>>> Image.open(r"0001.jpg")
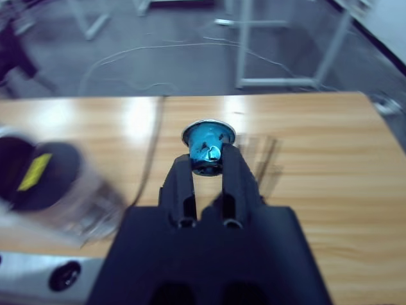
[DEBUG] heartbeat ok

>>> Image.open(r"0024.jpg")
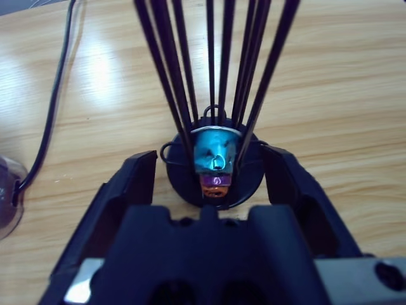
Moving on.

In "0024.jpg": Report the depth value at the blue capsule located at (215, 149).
0.11 meters
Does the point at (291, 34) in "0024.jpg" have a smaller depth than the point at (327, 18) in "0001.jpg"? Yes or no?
Yes
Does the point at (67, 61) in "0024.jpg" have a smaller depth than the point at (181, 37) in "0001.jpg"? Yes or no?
Yes
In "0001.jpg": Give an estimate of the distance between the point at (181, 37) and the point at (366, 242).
2.81 meters
